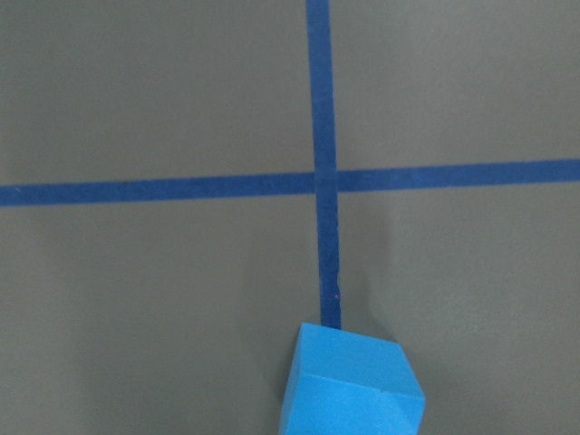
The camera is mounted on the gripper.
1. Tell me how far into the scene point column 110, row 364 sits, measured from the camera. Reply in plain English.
The z-distance from the camera to point column 110, row 364 is 22.3 centimeters.
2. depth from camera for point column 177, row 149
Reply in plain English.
In this image, the depth of point column 177, row 149 is roughly 21.2 centimeters.
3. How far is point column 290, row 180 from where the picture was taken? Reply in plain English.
From the viewpoint of this photo, point column 290, row 180 is 21.0 centimeters away.
